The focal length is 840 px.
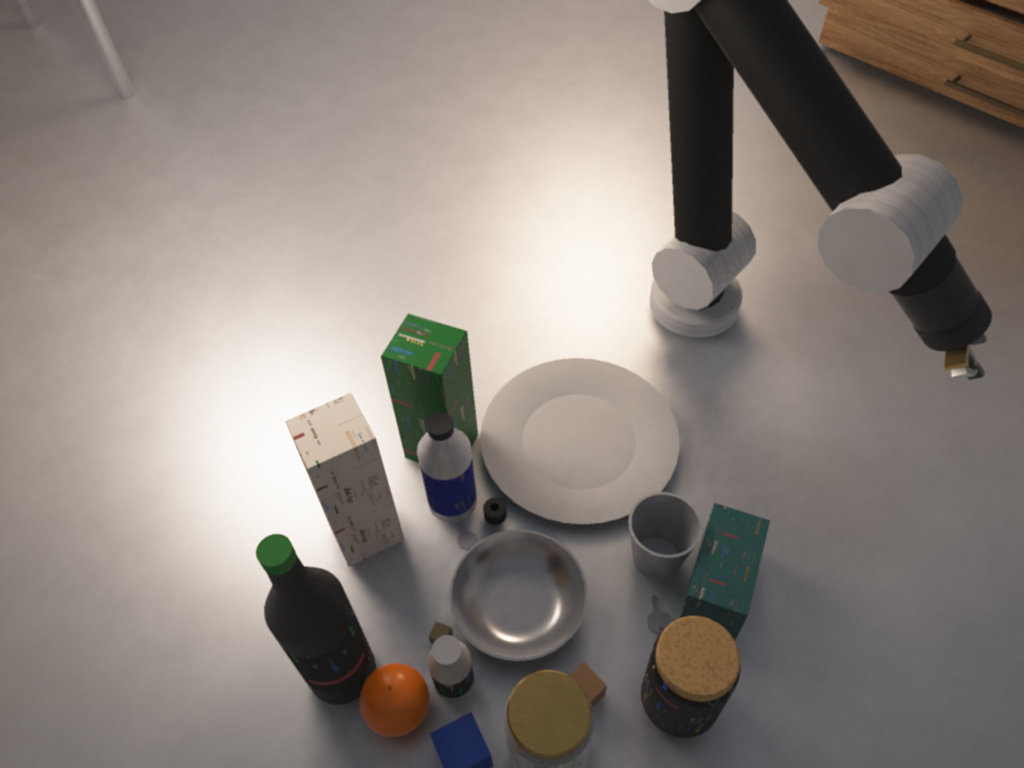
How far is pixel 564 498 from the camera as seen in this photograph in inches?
41.31

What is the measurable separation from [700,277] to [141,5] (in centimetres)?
143.3

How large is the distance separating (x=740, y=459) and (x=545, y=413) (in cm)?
26.2

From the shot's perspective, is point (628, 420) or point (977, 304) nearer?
point (977, 304)

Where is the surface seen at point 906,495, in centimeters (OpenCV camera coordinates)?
(49.3, 13.9, 105.0)

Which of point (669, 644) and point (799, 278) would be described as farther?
point (799, 278)

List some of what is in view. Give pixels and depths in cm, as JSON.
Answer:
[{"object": "bowl", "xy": [518, 595], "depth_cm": 98.0}]

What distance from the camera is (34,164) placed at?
4.906 feet

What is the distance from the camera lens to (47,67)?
66.21 inches

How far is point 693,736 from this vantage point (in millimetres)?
876

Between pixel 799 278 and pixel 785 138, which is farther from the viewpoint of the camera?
pixel 799 278

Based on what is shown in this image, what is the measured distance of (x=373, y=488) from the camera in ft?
3.002

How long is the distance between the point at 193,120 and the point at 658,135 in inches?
33.76

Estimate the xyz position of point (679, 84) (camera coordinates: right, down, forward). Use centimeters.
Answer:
(19.3, -34.5, 96.7)

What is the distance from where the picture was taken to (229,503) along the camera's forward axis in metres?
1.069

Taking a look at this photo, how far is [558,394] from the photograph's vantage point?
115.3 centimetres

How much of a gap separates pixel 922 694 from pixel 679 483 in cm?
35.0

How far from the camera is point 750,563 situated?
3.012ft
